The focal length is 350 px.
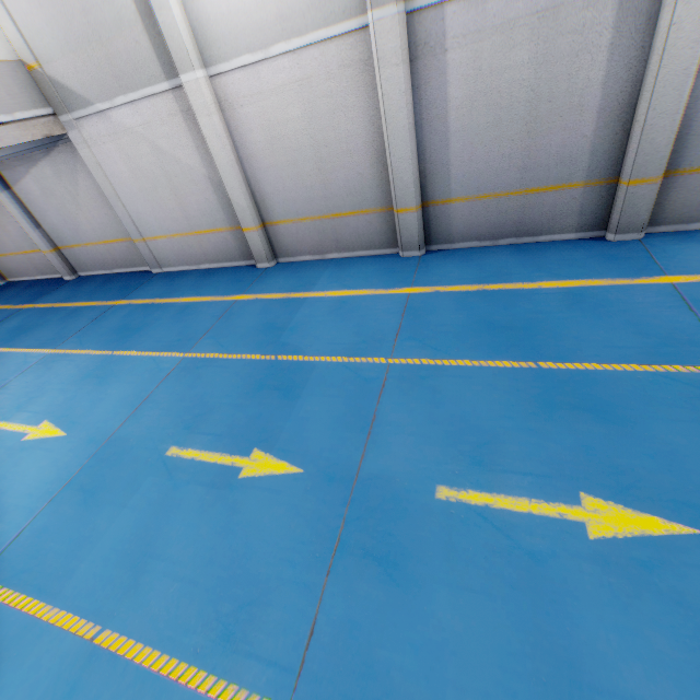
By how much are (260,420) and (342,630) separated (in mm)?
2718

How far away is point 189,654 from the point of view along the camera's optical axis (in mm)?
2975

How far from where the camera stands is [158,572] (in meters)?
3.58

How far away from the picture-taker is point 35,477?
5.02 m

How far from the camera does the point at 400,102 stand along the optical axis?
611cm

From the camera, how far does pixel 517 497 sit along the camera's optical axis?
11.1 feet

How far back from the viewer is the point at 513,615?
272cm

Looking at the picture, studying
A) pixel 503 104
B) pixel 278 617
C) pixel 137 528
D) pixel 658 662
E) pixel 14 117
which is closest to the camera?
pixel 658 662

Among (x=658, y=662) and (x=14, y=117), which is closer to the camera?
(x=658, y=662)

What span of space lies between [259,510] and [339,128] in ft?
22.4

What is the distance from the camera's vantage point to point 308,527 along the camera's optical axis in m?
3.60

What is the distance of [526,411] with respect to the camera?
13.5 feet

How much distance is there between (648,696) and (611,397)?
2.67 metres

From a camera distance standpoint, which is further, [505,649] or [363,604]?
[363,604]

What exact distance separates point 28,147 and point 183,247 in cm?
447

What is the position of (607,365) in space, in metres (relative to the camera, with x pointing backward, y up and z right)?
(-4.38, -0.20, 3.23)

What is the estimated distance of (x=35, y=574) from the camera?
3.85 meters

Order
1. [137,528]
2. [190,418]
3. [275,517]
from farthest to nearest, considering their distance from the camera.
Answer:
1. [190,418]
2. [137,528]
3. [275,517]

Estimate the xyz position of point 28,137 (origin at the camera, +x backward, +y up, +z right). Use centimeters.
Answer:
(-779, 473, -714)

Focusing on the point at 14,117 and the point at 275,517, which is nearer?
the point at 275,517

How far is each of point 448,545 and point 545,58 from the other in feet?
23.0

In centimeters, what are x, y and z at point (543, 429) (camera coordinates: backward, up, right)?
(-390, -88, 215)

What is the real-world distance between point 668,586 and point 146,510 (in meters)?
5.10
